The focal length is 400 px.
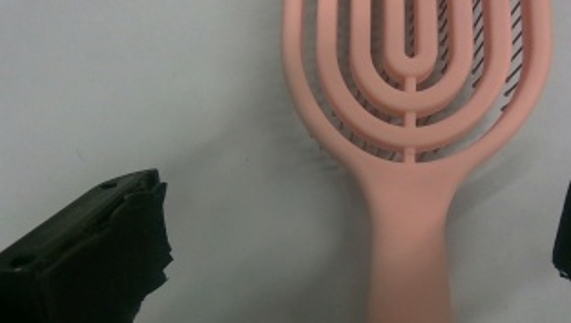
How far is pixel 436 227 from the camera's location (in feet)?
0.34

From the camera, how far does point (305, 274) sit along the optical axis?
0.13 m

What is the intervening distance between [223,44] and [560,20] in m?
0.12

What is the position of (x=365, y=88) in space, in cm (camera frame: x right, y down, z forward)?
(2.2, -2.0, 10.9)

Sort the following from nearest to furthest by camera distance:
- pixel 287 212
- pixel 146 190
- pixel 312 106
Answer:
pixel 146 190 < pixel 312 106 < pixel 287 212

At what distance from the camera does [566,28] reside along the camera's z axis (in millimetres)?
132

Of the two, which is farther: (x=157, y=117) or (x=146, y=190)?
(x=157, y=117)

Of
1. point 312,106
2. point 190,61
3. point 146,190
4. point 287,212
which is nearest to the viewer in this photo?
point 146,190

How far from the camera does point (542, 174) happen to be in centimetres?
12.2

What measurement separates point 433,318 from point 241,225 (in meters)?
0.07

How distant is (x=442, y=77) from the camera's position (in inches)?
4.30

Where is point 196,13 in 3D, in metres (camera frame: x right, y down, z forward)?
(-0.034, -0.058, 0.160)

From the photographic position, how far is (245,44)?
15.2cm

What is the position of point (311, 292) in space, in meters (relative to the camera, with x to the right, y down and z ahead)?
(0.008, 0.043, 0.127)

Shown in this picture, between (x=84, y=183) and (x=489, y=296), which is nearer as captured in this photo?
(x=489, y=296)

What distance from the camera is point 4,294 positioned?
0.198 ft

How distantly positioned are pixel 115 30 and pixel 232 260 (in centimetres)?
10.2

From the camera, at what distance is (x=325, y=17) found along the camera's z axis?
0.11 metres

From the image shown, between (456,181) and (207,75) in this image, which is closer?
(456,181)

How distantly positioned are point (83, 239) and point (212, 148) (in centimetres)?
7.8

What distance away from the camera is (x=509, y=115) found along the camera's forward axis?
101 mm

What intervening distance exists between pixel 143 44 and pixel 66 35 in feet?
0.11
